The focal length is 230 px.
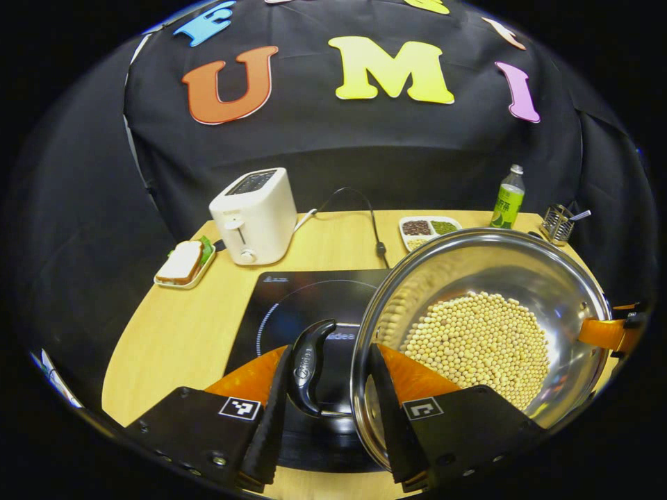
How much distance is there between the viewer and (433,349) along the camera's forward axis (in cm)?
16.8

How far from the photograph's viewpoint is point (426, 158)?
1.767 ft

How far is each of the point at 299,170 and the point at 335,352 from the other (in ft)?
1.707

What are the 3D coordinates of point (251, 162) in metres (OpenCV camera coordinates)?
(-0.229, -0.280, 0.548)

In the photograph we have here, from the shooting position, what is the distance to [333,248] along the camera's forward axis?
454 millimetres

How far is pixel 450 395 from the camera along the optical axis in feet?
0.208

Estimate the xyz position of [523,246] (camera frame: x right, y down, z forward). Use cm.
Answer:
(19.2, -0.6, 16.4)

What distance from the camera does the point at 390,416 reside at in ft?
0.206

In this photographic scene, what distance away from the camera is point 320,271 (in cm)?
33.6

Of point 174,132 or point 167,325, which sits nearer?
point 167,325

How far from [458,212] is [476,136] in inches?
11.26

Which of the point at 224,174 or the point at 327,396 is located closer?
the point at 327,396

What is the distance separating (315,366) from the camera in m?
0.117

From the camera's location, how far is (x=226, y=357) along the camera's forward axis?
0.823ft

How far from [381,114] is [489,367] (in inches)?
24.33

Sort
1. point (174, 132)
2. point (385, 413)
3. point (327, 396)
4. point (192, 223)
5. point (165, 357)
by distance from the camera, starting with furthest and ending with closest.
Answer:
point (192, 223) → point (174, 132) → point (165, 357) → point (327, 396) → point (385, 413)

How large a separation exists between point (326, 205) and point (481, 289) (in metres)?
0.507
